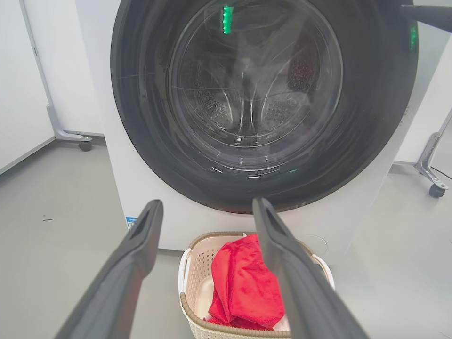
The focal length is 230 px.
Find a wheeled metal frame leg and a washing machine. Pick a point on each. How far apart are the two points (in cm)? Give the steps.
Wheeled metal frame leg: pixel (423, 166), depth ≈ 105.4 cm
Washing machine: pixel (213, 71), depth ≈ 44.0 cm
Offset in the image plane ≈ 103.0 cm
Depth offset = 105.4 − 44.0 = 61.4 cm
Straight-line distance = √(offset in the image plane² + depth offset²) = √(103.0² + 61.4²) = 119.9 cm
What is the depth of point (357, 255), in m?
0.75
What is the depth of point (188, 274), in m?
0.46
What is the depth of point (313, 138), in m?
0.44
